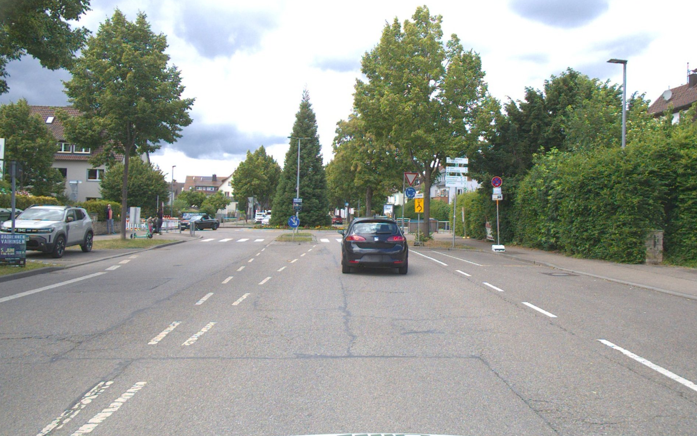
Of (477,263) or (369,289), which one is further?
(477,263)

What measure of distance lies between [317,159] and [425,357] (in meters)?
48.9

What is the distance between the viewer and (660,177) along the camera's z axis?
1747 cm

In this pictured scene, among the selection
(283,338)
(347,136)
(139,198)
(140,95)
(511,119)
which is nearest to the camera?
(283,338)

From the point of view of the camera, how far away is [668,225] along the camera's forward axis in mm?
18276

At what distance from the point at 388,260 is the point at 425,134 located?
14.1m

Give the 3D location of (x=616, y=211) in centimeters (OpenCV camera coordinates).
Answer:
(840, -20, 1848)

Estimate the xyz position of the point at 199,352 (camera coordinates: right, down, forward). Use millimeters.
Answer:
(-1667, 1430, 6633)

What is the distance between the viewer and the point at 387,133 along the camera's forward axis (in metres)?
29.7

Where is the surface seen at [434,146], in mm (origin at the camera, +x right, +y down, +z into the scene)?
(3959, -3120, 27223)

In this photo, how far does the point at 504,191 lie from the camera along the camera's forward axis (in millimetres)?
27582

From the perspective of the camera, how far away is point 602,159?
1909 centimetres

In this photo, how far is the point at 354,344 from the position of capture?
23.1 feet

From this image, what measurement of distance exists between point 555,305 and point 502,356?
4.15 m

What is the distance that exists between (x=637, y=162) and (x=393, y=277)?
8560mm

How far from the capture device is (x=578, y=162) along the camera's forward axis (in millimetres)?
20341

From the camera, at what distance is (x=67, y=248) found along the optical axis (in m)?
20.1

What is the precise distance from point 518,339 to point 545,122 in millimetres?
22716

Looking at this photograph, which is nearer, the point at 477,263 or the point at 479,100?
the point at 477,263

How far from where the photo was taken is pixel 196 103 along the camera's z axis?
28.5 meters

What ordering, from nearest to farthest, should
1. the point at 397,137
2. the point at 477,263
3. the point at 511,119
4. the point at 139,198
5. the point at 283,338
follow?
the point at 283,338, the point at 477,263, the point at 511,119, the point at 397,137, the point at 139,198

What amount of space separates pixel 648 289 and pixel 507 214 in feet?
53.3

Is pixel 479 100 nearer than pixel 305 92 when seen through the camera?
Yes
